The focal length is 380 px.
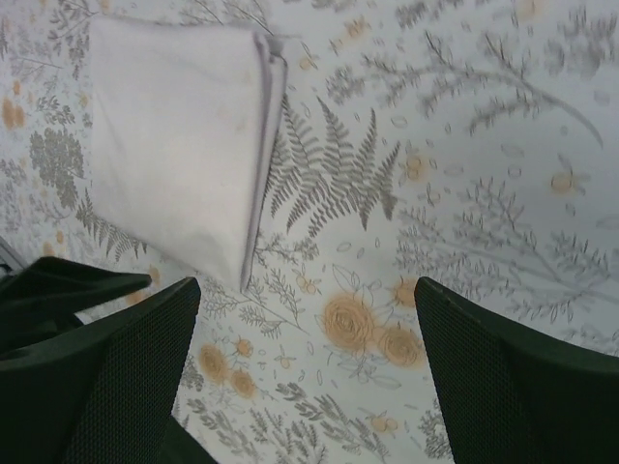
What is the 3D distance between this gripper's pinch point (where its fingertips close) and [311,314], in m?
0.154

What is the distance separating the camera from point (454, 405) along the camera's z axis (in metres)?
0.110

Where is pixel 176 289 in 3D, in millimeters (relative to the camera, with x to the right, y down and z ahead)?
(-45, 18, 128)

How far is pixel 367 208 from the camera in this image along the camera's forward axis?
0.256m

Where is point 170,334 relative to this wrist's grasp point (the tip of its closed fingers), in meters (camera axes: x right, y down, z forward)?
(-0.042, 0.012, -0.030)

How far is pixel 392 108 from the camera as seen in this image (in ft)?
0.772

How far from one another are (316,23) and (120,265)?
34.9 cm

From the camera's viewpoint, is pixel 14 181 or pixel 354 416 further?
pixel 14 181

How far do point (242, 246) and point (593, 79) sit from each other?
246 millimetres

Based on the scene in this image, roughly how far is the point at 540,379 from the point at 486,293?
165 millimetres

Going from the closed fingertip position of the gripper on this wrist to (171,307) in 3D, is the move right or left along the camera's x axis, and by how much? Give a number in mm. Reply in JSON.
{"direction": "left", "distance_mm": 42}

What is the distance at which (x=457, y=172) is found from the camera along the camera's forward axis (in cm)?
21.9

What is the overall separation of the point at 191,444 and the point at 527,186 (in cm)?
42.3

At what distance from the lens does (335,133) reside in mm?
260

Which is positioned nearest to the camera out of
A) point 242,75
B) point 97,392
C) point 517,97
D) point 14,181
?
point 97,392

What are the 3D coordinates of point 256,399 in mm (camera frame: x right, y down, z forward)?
(-49, 151, 349)

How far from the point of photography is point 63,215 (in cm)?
51.1

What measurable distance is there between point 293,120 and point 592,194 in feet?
0.619

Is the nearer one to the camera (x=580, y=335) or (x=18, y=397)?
(x=18, y=397)

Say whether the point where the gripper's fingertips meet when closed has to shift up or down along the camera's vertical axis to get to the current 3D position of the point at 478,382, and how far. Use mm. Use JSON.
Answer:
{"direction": "down", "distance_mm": 17}

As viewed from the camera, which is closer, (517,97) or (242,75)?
(517,97)

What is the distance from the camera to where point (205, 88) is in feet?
0.975

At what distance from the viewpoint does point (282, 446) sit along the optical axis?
34.0cm

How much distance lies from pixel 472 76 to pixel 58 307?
29.1cm

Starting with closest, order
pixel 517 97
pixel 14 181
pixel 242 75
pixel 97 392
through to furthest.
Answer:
pixel 97 392, pixel 517 97, pixel 242 75, pixel 14 181

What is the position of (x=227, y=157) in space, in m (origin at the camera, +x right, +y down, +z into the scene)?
(-0.065, -0.062, 0.299)

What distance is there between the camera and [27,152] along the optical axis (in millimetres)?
546
